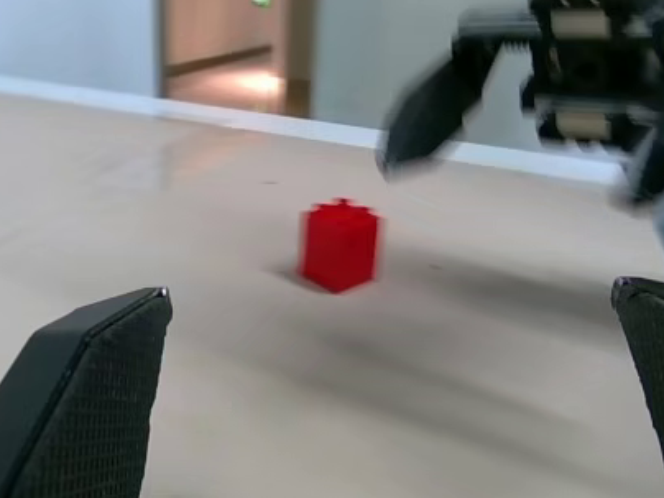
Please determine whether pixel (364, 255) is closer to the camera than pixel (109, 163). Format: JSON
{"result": true}
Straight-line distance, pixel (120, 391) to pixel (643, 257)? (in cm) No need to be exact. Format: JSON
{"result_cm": 40}
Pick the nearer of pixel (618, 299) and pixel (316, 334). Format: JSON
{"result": "pixel (618, 299)"}
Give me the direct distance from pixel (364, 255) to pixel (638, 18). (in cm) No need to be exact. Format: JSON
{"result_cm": 17}
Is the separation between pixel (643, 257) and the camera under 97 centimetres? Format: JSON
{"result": true}
